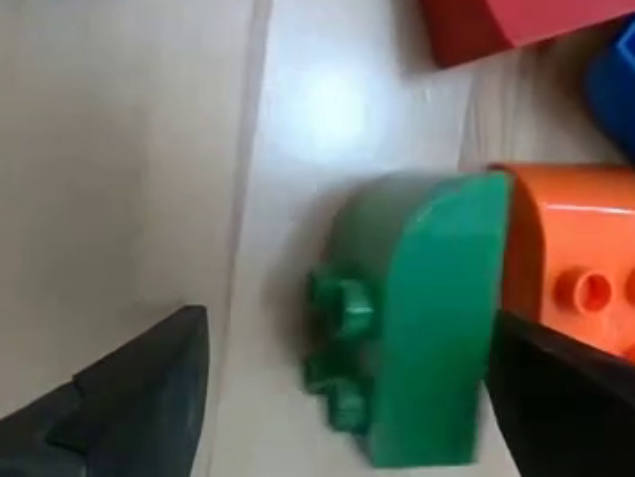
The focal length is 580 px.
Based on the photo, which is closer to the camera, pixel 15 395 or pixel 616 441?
pixel 616 441

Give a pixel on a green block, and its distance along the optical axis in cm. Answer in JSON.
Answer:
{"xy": [411, 323], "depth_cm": 9.2}

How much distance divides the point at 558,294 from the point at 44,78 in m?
0.10

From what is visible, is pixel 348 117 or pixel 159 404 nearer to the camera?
pixel 159 404

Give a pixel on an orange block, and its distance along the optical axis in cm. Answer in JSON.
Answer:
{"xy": [596, 265], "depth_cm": 11.2}

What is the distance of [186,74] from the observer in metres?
0.11

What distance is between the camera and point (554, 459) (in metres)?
0.08

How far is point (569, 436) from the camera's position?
79mm

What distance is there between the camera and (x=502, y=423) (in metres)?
0.10

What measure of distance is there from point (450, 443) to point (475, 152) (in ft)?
0.20

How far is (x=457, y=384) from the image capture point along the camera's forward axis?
0.308 feet

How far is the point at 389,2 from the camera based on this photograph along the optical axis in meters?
0.12

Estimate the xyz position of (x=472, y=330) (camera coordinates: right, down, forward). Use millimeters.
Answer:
(24, 15, 93)

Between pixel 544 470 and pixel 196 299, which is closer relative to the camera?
pixel 544 470

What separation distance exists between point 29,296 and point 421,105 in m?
0.09

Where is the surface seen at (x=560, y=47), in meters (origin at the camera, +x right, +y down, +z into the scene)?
(0.052, -0.041, 0.127)

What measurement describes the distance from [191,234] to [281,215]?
18 millimetres

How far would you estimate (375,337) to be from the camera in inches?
3.68

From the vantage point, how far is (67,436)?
0.201ft
